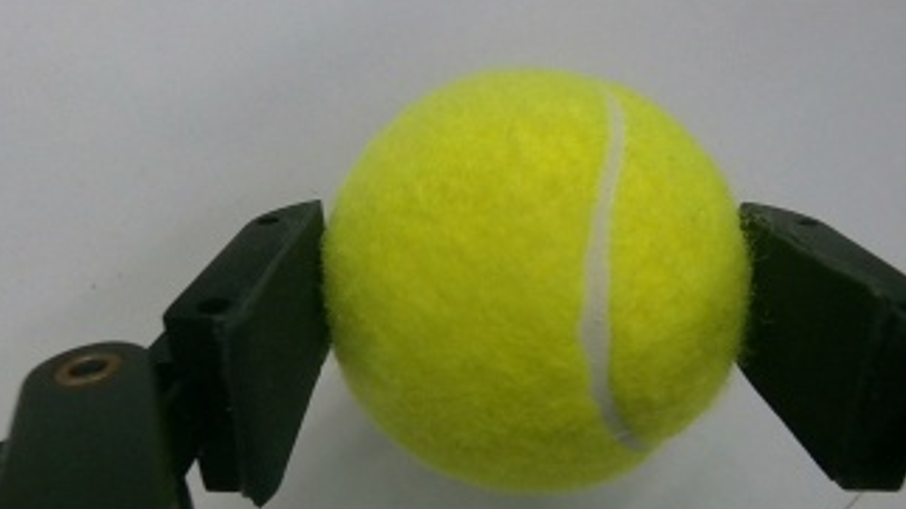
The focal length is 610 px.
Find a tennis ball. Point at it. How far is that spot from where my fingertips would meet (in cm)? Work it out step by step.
Where the fingertips would meet: pixel (516, 271), depth ≈ 10.8 cm
Tennis ball: pixel (536, 268), depth ≈ 8.3 cm
Forward = object depth - fingertip depth = 8.3 - 10.8 = -2.5 cm
Right of the fingertips ≈ 0.2 cm
Down from the fingertips ≈ 0.1 cm
Straight-line distance = √(forward² + right² + down²) = √((-2.5)² + 0.2² + 0.1²) = 2.5 cm
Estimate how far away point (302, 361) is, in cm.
9.6
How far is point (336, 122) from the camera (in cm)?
17.3
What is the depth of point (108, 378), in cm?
7.2
